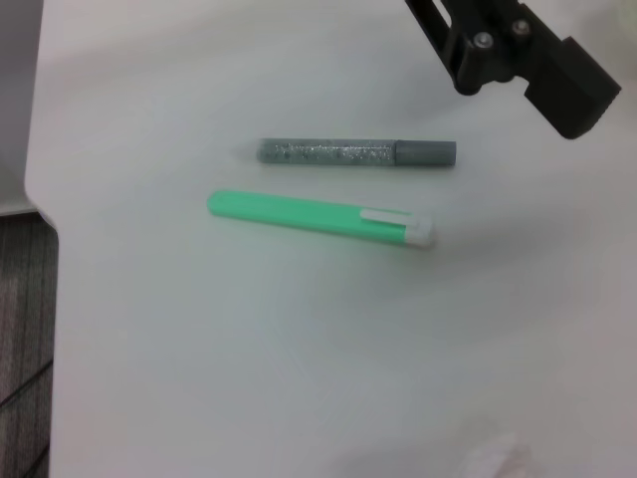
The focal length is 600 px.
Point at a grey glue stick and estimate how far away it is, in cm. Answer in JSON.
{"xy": [358, 151], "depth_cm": 33.7}
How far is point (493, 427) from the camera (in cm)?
24.0
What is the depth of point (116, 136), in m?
0.399
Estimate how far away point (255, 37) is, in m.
0.451
